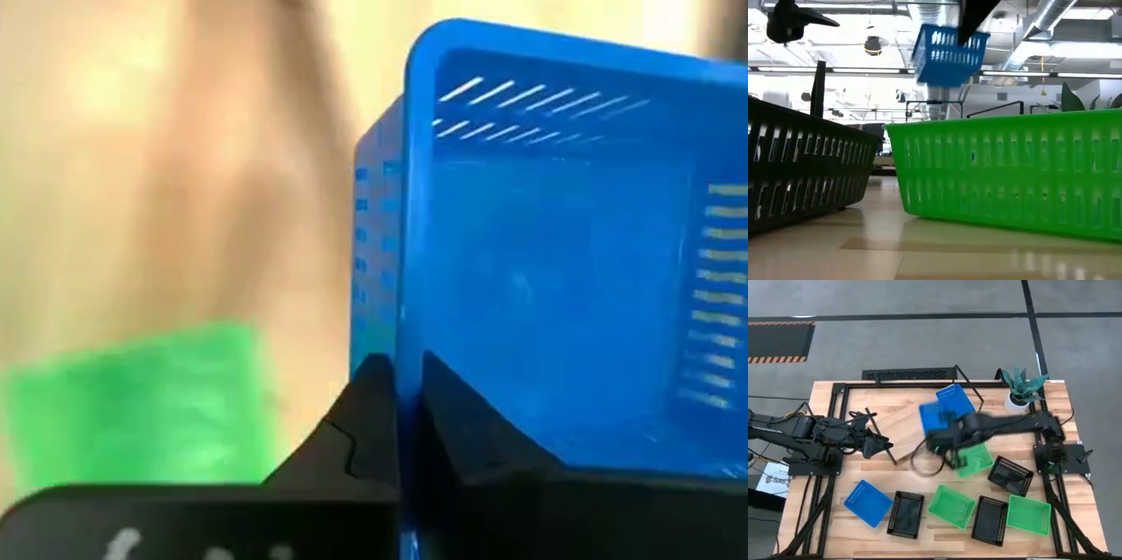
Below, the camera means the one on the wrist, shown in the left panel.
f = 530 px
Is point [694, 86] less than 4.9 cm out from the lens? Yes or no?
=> no
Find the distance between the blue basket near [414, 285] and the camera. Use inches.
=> 3.4
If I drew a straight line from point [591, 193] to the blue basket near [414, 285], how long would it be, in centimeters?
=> 15.1
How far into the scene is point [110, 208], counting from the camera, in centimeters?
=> 28.4
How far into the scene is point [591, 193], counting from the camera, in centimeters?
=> 21.1
